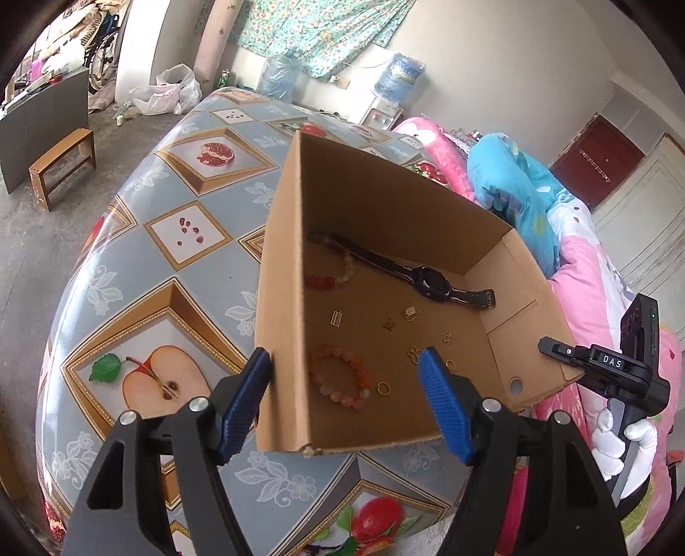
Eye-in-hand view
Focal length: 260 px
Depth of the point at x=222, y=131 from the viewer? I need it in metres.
0.325 m
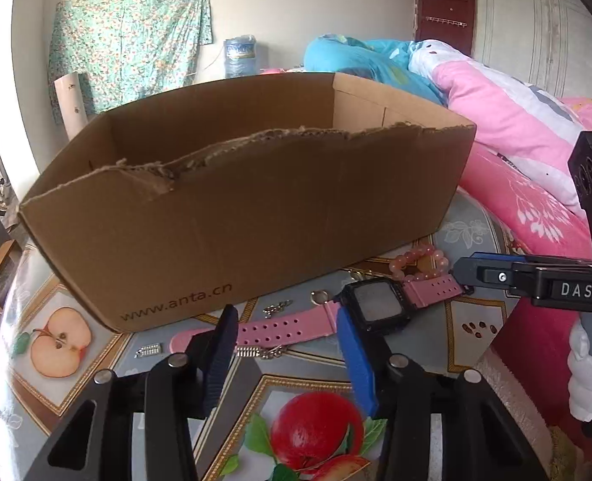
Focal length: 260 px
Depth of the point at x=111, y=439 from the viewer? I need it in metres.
0.041 m
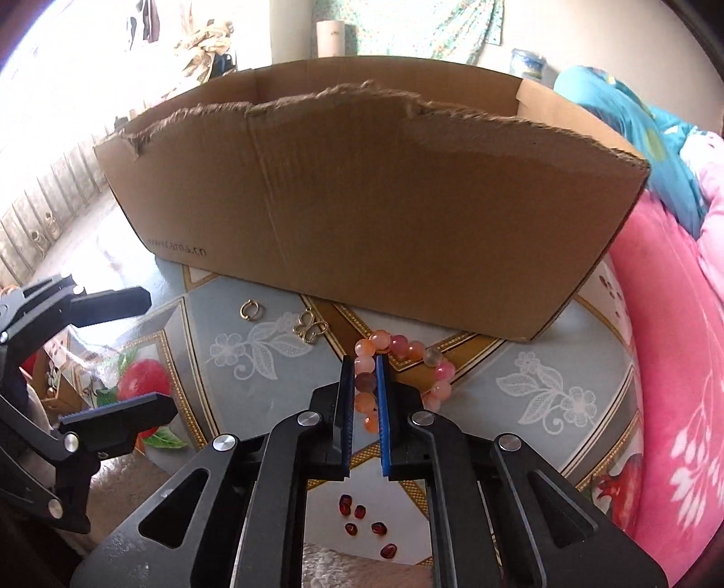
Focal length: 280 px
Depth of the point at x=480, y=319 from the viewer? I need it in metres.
0.126 m
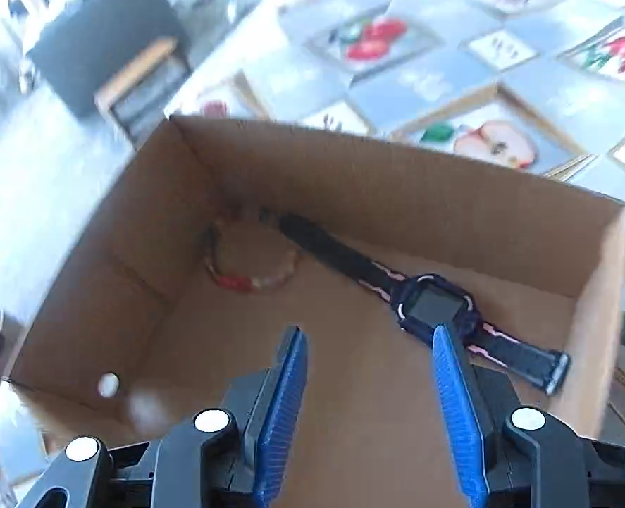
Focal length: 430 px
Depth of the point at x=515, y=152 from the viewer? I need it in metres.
0.360 m
